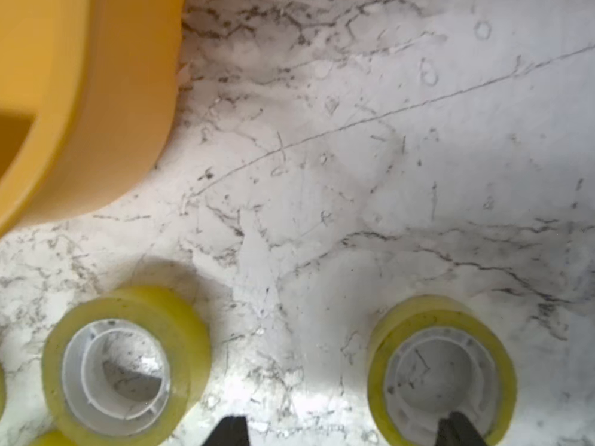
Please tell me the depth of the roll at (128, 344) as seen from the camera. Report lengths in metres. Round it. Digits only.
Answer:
0.14
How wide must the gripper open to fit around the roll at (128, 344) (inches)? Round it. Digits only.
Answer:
2
